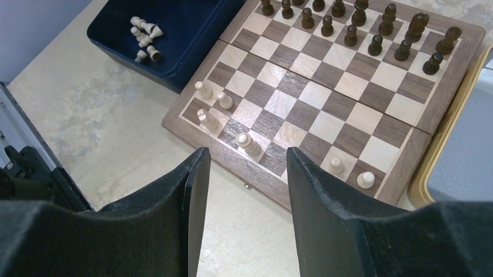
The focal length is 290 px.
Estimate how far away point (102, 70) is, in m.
0.474
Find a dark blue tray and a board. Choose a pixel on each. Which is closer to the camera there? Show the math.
Dark blue tray: at (192, 10), depth ≈ 46.5 cm
Board: at (349, 105), depth ≈ 32.4 cm
Comparison: 32.4 < 46.5
Answer: board
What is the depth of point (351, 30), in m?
0.328
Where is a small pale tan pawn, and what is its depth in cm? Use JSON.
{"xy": [207, 119], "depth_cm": 33.1}
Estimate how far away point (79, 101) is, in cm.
46.5
